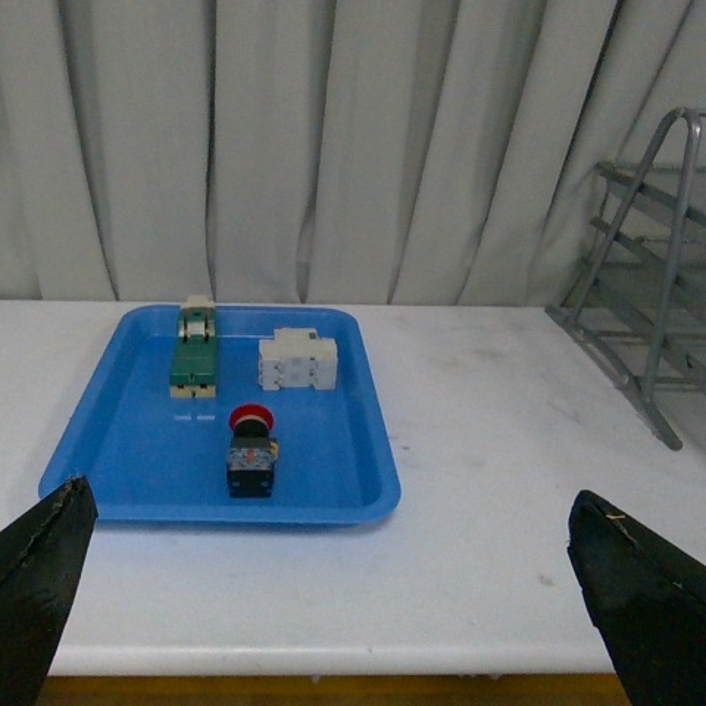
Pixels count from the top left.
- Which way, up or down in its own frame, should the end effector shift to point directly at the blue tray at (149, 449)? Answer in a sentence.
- The gripper should go down.
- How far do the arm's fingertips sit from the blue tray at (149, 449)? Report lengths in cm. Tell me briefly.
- Looks like 43.8 cm.
